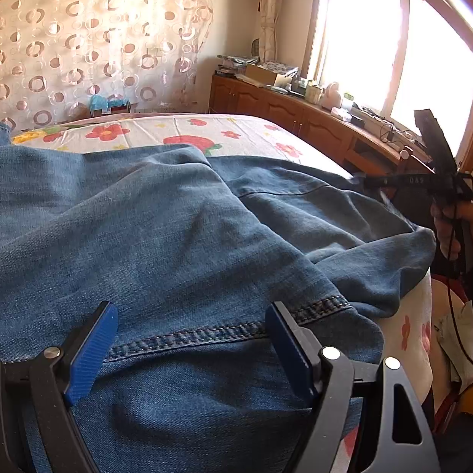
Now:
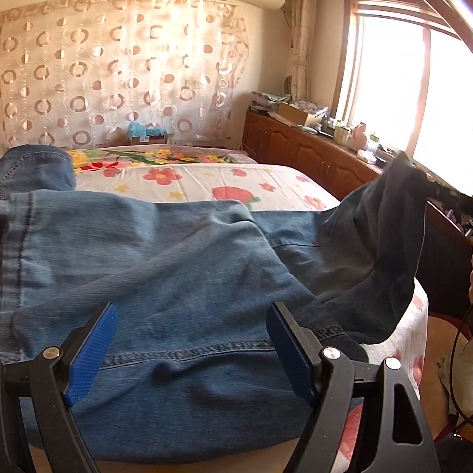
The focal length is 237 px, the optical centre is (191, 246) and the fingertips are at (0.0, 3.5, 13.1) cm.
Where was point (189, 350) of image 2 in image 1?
[119, 346]
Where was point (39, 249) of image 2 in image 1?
out of view
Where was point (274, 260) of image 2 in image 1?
[237, 207]
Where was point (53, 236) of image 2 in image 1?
out of view
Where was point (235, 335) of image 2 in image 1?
[183, 320]
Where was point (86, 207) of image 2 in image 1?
out of view
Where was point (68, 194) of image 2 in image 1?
out of view
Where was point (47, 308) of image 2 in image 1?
out of view
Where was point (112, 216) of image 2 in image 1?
[20, 173]
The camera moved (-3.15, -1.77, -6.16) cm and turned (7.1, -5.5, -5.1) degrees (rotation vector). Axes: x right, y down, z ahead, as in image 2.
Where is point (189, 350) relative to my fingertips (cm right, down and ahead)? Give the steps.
Match in image 1: (119, 346)
Lens distortion: too large to triangulate
Depth ~ 15.4 cm
Right of the camera ~ -0.1 cm
Down from the camera ~ 7.3 cm
From the fingertips = (right, down, depth) - fingertips = (-0.1, 7.3, 15.4) - (0.0, 3.5, 13.1) = (-0.1, 3.8, 2.3) cm
If I closed now, would that point be between the fingertips? no
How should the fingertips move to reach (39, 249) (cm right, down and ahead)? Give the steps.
Match in image 1: out of view, so can't triangulate
Depth ~ 16.6 cm
Right of the camera ~ -12.6 cm
Down from the camera ~ 0.3 cm
From the fingertips = (right, down, depth) - fingertips = (-12.6, 0.3, 16.6) - (0.0, 3.5, 13.1) = (-12.6, -3.2, 3.5) cm
If I closed now, would that point be between the fingertips? no
